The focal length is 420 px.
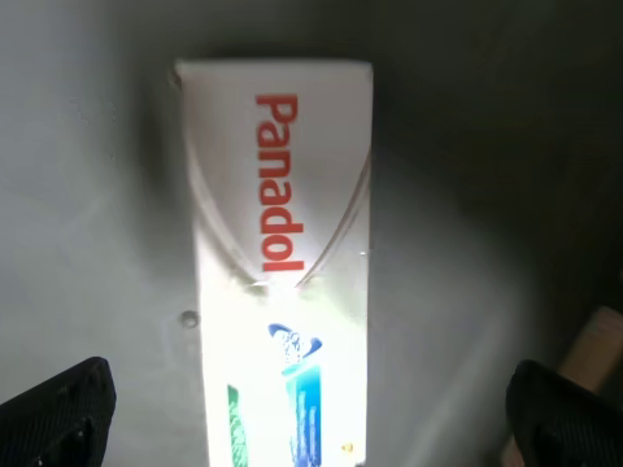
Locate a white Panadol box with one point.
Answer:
(282, 261)

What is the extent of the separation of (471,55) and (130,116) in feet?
0.345

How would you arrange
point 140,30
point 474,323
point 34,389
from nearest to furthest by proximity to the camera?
point 34,389
point 140,30
point 474,323

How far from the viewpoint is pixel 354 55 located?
0.126m

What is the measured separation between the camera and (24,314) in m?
0.144

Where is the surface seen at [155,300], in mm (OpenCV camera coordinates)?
(-53, 23, 143)

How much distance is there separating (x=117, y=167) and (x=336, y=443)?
0.112 m

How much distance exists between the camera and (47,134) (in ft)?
0.426

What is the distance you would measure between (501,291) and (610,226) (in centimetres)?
4.0

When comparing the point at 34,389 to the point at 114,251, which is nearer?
the point at 34,389

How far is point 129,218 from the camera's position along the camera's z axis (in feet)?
0.448

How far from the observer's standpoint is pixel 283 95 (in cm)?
10.7

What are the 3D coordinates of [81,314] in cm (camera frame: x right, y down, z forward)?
(-7.9, 2.8, 14.4)

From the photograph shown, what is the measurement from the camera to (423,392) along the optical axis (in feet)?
0.492

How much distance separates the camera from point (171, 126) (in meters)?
0.130

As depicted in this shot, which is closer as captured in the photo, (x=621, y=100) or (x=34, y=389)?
(x=34, y=389)

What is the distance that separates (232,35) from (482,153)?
8.4cm

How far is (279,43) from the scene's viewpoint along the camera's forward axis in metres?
0.125
